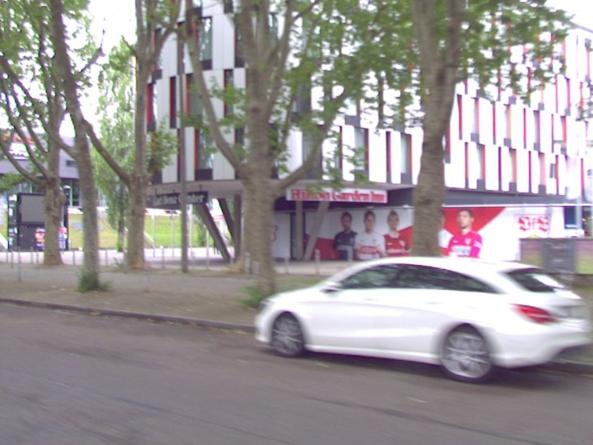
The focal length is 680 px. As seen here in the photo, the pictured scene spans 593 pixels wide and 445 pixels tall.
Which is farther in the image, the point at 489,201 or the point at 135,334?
the point at 489,201

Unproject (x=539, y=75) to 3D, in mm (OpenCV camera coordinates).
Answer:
(8549, -5015, 23945)

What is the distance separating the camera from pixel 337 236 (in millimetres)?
44967

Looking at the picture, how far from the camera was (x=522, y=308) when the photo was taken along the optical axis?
7343 millimetres

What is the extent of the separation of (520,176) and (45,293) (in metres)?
37.1

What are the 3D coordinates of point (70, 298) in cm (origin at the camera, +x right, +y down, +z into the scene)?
(-634, 207, 1897)

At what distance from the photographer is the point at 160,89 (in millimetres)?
39753

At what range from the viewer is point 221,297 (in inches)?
718

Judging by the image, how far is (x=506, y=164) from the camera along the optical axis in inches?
1881

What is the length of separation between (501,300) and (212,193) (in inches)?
1354

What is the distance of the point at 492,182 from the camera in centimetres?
4651

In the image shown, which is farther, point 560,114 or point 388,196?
point 560,114

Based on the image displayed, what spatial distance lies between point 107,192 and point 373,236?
3644cm

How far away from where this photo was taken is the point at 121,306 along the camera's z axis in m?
16.8

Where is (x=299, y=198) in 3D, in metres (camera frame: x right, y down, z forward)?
(0.15, -1.28, 37.98)

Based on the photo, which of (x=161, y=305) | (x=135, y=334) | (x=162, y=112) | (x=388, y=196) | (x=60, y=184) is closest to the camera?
(x=135, y=334)

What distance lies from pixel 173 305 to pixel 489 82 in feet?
46.7

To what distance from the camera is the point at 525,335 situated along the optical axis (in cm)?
723

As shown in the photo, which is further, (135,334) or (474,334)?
(135,334)

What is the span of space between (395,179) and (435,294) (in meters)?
32.9

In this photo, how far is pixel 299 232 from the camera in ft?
145

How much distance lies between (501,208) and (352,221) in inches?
375

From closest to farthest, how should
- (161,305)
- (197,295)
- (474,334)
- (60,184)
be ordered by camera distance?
(474,334) → (161,305) → (197,295) → (60,184)
